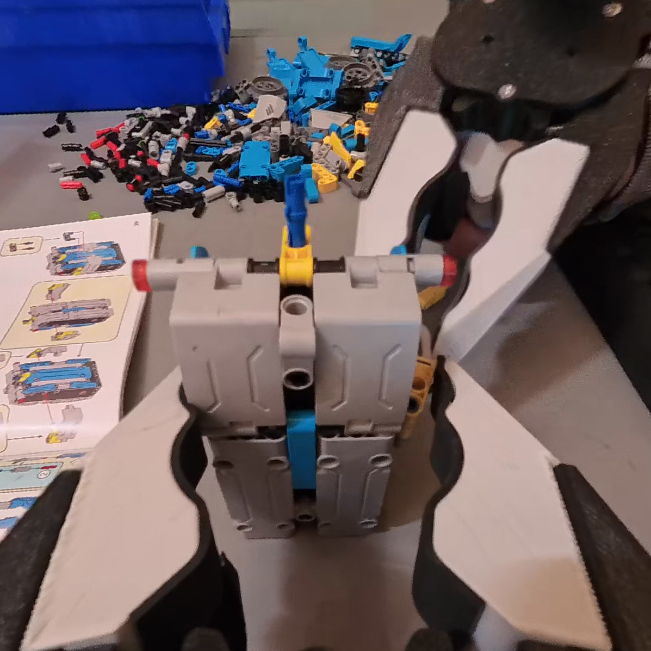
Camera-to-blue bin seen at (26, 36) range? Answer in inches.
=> Relative to the camera, the blue bin seen at (26, 36) sits at a depth of 16.3 inches.
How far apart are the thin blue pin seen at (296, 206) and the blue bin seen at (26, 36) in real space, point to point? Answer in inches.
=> A string stretched from the thin blue pin seen at (296, 206) to the blue bin seen at (26, 36) would measure 17.4 inches.
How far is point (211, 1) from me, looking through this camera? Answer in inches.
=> Point (211, 1) is at a depth of 21.1 inches.
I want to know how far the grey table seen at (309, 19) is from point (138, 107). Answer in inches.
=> The segment joining the grey table seen at (309, 19) and point (138, 107) has a length of 13.7 inches.
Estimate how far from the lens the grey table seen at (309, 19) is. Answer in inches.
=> From the viewpoint of this photo, the grey table seen at (309, 19) is 26.9 inches away.
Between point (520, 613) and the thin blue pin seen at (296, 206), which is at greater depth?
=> Between point (520, 613) and the thin blue pin seen at (296, 206), the one lying at greater depth is the thin blue pin seen at (296, 206).
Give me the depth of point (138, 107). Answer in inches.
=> Seen from the camera, point (138, 107) lies at a depth of 17.7 inches.
